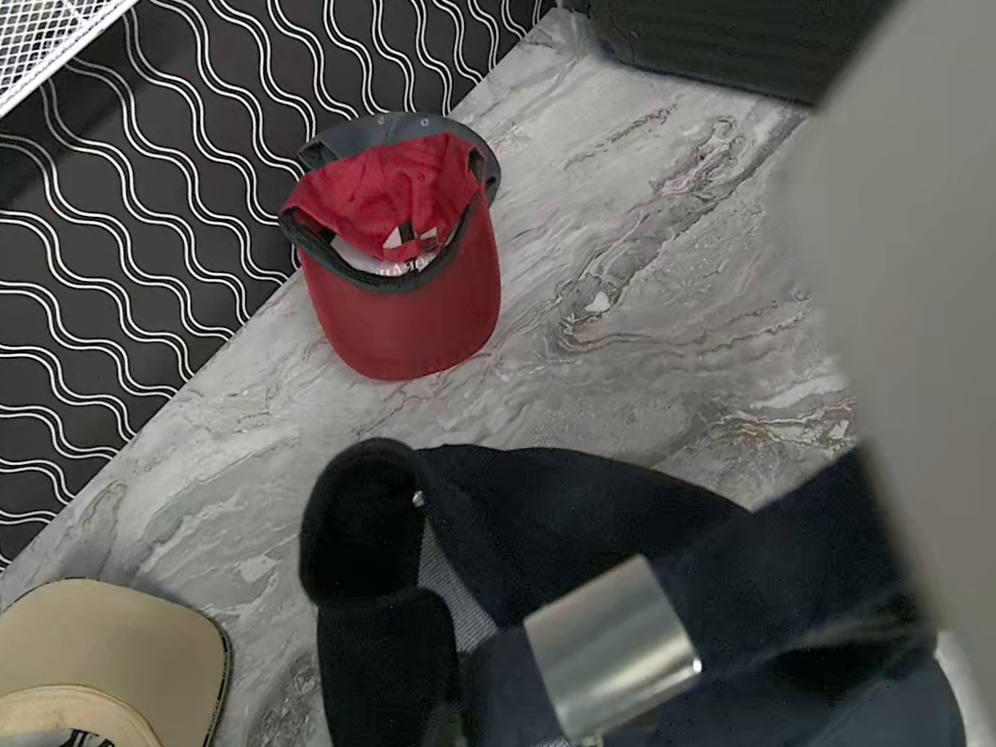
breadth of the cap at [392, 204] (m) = 0.170
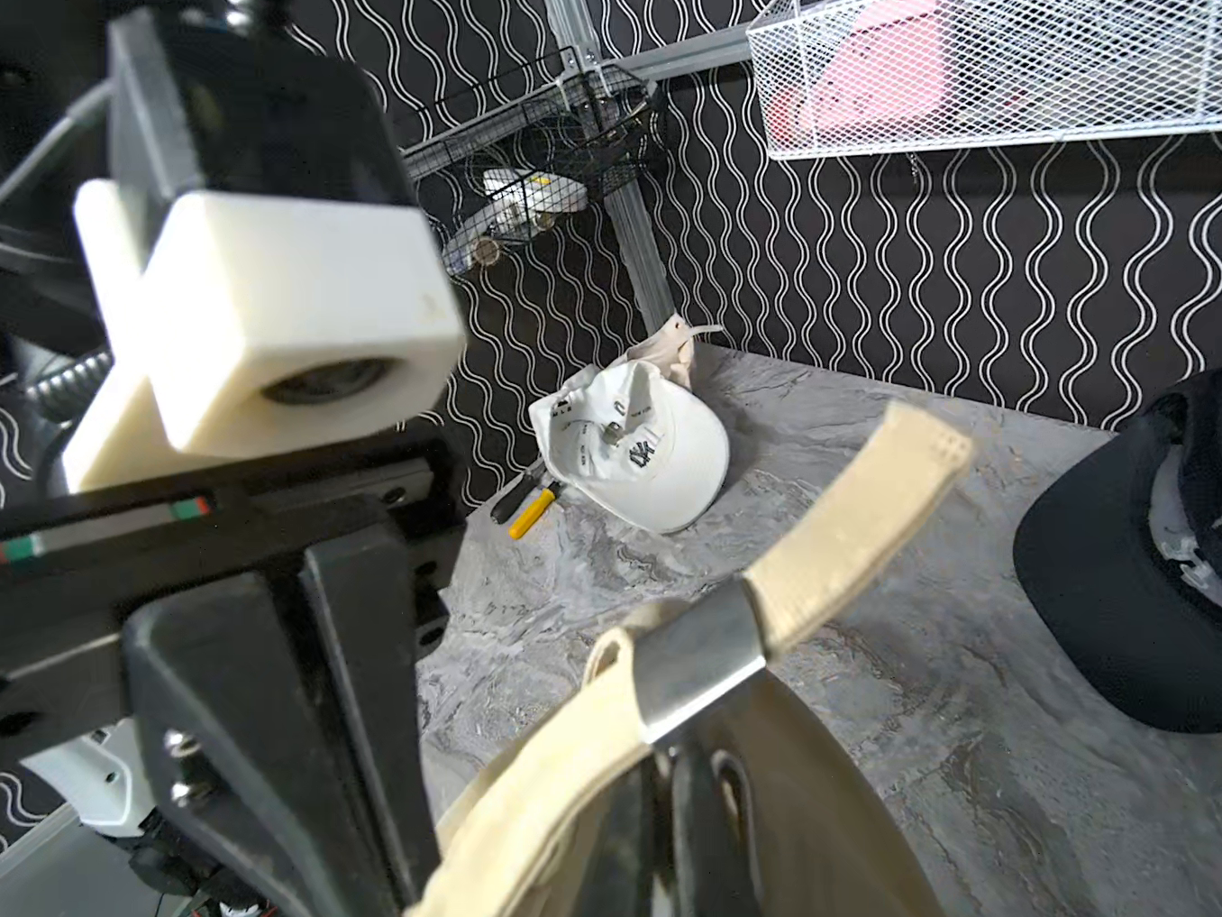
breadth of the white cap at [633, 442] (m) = 0.166
